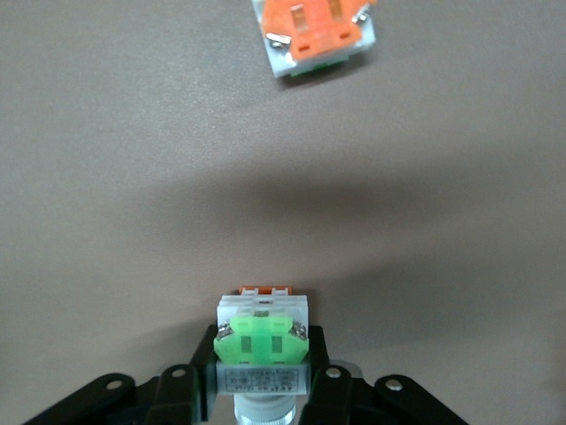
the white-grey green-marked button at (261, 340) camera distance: 5in
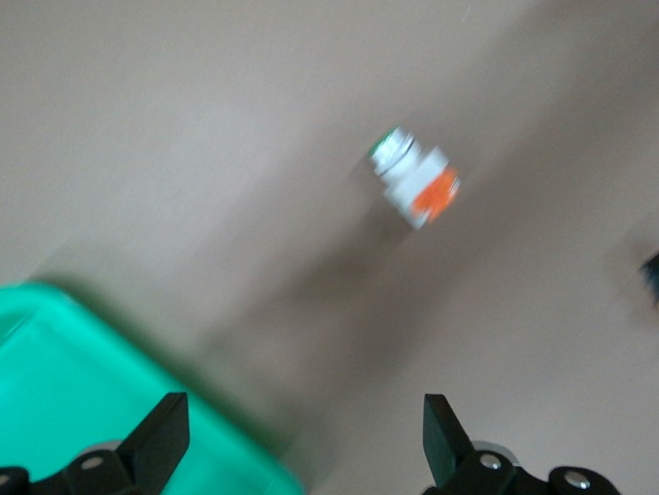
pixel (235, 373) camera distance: 12in
